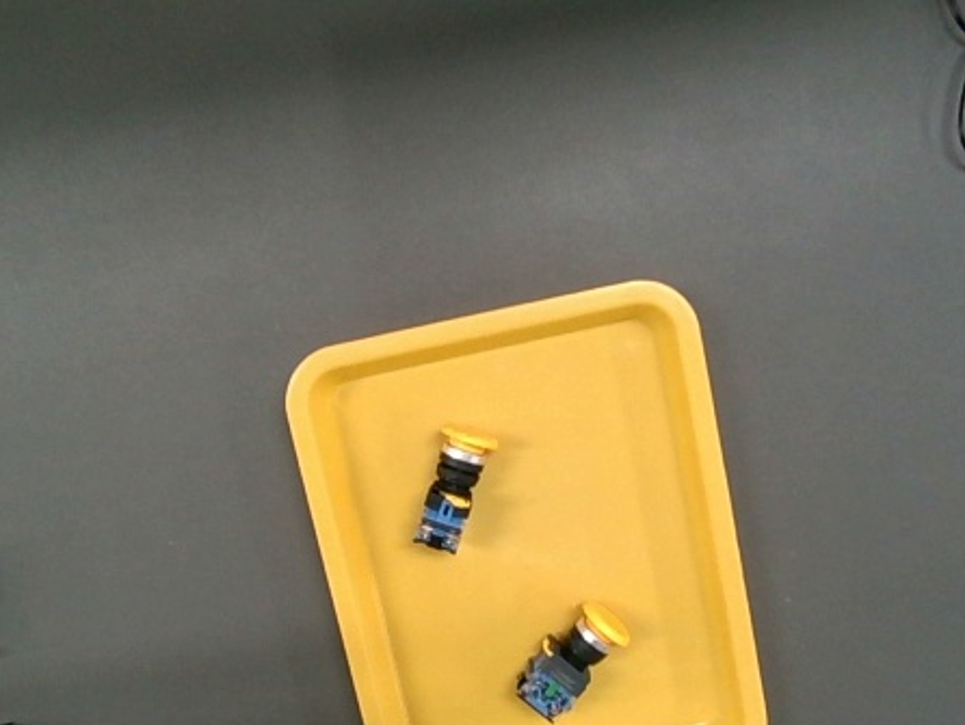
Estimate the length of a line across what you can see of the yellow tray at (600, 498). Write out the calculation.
Actual size ≈ 26.6 cm
Opposite edges: (333, 599), (731, 516)
Size in pixels = √((731 - 333)² + (599 - 516)²) = 407 px
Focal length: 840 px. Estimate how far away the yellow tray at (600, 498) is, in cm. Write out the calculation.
Distance from the camera = focal length · actual size / size in pixels = 840 · 26.6 / 407 = 54.9 cm
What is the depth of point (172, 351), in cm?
56.4
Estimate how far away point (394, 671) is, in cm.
58.6
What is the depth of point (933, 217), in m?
0.536
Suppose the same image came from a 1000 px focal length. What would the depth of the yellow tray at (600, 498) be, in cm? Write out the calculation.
Distance from the camera = focal length · actual size / size in pixels = 1000 · 26.6 / 407 = 65.4 cm
